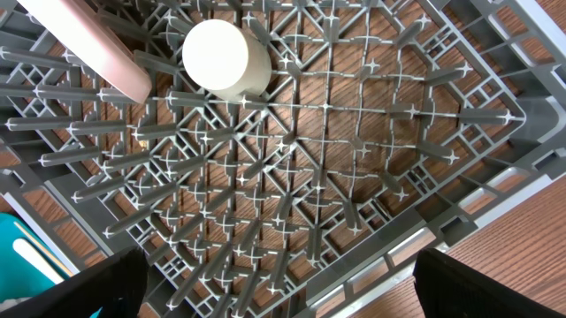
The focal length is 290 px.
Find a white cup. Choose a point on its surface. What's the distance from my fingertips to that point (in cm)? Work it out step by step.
Where the fingertips would meet: at (280, 263), depth ≈ 9.5 cm
White cup: at (226, 62), depth ≈ 23.9 cm
Ahead = object depth − fingertip depth = 23.9 − 9.5 = 14.4 cm
Right of the fingertips ≈ -4.5 cm
Down from the fingertips ≈ -11.5 cm
Straight-line distance = √(ahead² + right² + down²) = √(14.4² + (-4.5)² + (-11.5)²) = 19.0 cm
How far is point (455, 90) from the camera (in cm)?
30.2
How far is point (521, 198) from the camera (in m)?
0.235
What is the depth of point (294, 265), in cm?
37.6
